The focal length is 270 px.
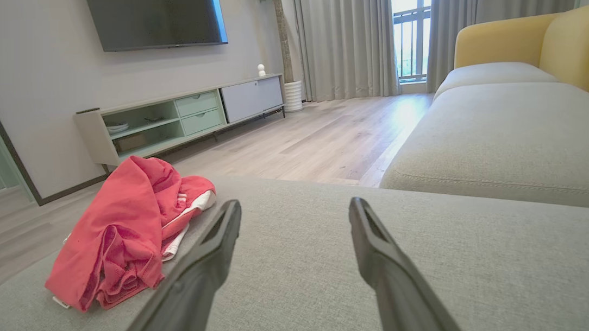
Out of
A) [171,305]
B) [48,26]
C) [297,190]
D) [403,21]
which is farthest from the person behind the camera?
[403,21]

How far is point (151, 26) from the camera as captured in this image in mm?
2187

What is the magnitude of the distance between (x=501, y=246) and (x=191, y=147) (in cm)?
262.6

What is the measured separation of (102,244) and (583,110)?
112.3 cm

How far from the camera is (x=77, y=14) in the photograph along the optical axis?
1.829m

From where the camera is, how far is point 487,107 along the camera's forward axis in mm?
847

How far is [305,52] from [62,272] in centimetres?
410.1

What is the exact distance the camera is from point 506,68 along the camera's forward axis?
5.738 ft

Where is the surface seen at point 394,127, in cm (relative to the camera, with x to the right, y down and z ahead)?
(79.7, -30.2, 216.3)

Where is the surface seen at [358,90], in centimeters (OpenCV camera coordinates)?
(89.1, -102.9, 379.8)

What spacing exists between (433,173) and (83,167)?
2.261m

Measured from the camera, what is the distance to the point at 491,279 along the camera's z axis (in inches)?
8.80

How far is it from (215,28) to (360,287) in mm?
2986

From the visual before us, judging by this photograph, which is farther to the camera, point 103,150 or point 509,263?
point 103,150

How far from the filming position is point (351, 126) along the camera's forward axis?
2.411 metres

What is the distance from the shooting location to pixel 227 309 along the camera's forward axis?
24.4 cm

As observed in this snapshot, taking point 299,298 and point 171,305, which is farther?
point 299,298

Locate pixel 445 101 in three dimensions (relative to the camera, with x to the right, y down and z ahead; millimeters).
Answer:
(605, -256, 1089)

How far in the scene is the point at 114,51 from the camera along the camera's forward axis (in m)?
1.992

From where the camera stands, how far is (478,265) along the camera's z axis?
241 millimetres

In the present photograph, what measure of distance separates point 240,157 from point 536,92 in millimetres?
1675

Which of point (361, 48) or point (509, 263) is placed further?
point (361, 48)

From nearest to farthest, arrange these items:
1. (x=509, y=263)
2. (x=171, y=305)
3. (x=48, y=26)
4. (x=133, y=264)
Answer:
1. (x=171, y=305)
2. (x=509, y=263)
3. (x=133, y=264)
4. (x=48, y=26)
